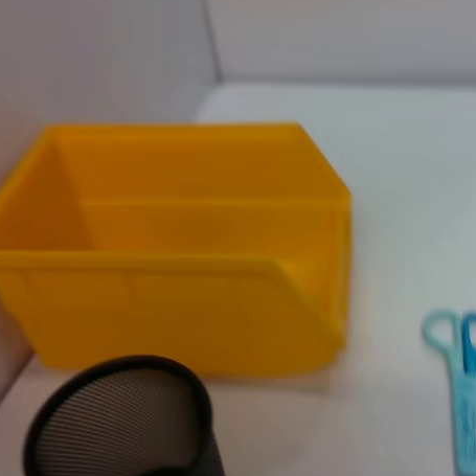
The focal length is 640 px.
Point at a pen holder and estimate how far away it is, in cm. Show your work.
Position in the image: (119, 422)
Endpoints: (35, 417), (211, 417)
Span in the image = 211 − 35 = 176 px
Physical span ≈ 8.2 cm
Distance = focal length × physical span ÷ span in the image = 640 × 8.2 ÷ 176 = 29.8 cm
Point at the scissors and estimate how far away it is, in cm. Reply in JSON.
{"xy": [465, 386], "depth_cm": 40.6}
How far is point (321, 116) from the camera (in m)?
0.692
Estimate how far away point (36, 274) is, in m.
0.372
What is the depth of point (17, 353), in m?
0.450
